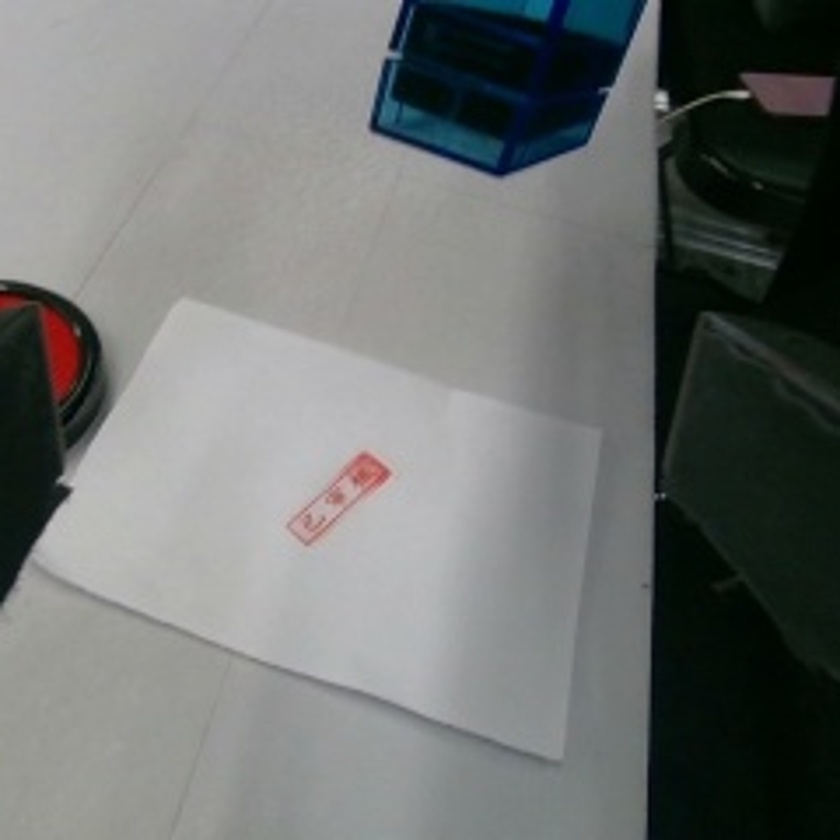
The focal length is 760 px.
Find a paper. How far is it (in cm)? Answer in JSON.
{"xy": [327, 509], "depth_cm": 22.1}
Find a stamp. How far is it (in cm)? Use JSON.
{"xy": [362, 477], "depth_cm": 22.8}
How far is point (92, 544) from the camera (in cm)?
20.7
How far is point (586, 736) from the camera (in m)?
0.193
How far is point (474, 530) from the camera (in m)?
0.222
